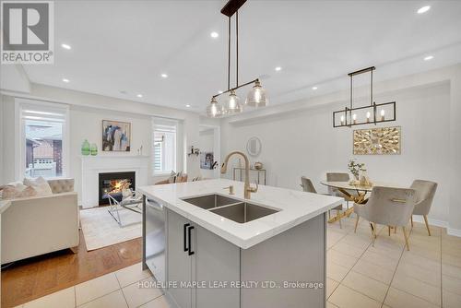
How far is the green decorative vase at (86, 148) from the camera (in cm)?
450.2
